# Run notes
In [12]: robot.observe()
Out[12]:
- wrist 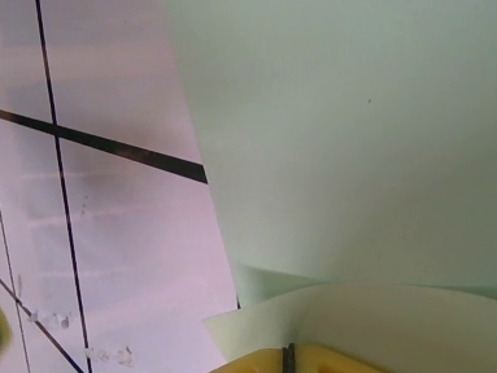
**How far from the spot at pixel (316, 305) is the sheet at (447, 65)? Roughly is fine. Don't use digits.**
Five centimetres.

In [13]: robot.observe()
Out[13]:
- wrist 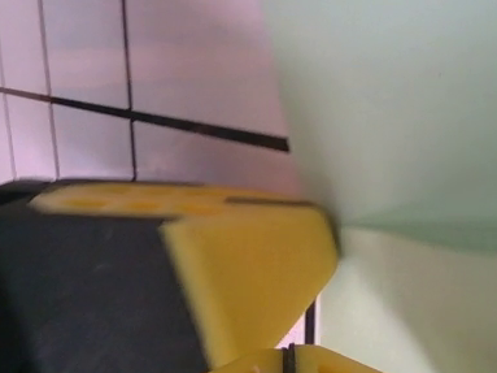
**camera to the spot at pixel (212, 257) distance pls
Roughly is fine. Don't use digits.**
Nine centimetres.

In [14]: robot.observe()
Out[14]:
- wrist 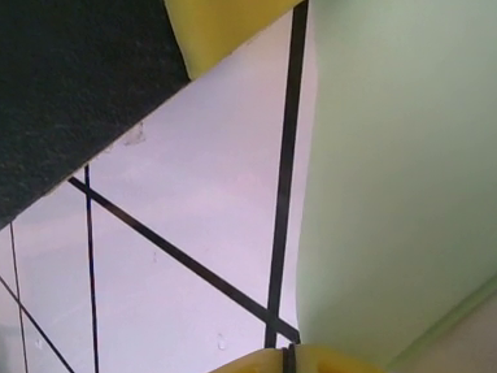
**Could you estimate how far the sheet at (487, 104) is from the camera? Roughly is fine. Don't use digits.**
Seven centimetres.

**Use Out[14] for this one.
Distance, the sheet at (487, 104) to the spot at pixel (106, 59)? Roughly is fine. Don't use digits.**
Five centimetres.

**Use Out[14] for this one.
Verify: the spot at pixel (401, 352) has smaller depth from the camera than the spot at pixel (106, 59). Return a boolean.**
False

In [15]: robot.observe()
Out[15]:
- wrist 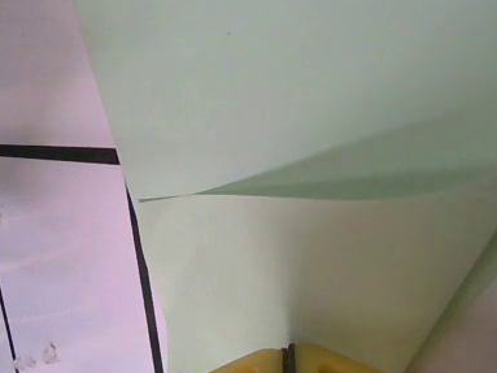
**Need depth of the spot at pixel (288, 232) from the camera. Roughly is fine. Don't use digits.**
Nine centimetres.

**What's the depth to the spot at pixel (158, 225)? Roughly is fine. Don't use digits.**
Twelve centimetres.

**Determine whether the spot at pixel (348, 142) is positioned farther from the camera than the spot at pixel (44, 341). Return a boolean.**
False

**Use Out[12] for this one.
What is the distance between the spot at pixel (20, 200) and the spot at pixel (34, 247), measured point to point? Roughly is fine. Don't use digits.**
Two centimetres.

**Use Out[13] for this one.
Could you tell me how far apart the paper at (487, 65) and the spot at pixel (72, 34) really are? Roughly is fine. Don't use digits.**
Twenty centimetres.

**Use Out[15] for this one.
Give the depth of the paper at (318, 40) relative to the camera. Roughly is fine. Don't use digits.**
Eight centimetres.

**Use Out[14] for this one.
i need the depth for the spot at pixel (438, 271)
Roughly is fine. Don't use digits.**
Eight centimetres.

